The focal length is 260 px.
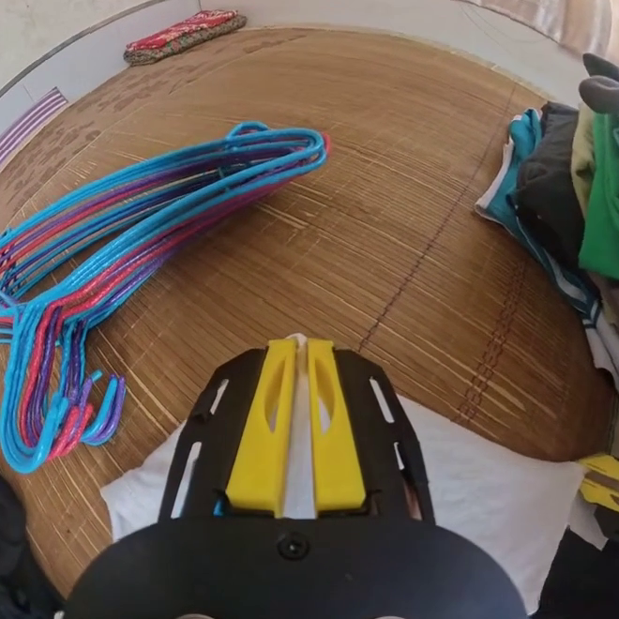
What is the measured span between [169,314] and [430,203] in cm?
29.6

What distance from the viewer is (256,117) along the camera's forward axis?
38.2 cm

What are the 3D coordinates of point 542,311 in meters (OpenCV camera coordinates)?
(0.239, -0.005, 0.210)

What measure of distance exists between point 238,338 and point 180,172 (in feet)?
0.567

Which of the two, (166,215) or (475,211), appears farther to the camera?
(475,211)

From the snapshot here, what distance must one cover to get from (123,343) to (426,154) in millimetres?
433

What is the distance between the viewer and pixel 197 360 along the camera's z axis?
20.0 cm

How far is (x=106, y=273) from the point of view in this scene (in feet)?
0.526

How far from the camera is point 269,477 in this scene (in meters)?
0.061

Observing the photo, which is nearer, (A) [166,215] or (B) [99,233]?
(A) [166,215]

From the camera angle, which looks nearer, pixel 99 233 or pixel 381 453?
pixel 381 453

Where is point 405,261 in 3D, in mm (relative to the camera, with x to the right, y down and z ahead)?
(89, -46, 237)

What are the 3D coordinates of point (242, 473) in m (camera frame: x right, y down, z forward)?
(-0.018, 0.044, 0.062)

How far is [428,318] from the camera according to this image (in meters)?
0.210

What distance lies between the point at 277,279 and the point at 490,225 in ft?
0.818

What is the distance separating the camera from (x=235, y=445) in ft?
0.228

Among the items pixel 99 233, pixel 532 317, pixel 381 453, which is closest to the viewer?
pixel 381 453

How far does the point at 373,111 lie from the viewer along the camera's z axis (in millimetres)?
381

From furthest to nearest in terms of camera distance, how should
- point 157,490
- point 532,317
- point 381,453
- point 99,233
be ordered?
1. point 99,233
2. point 532,317
3. point 157,490
4. point 381,453

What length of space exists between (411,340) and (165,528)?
19.9 cm

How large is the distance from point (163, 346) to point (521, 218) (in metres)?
0.380

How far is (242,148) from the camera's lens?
8.21 inches

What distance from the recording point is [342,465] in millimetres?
65
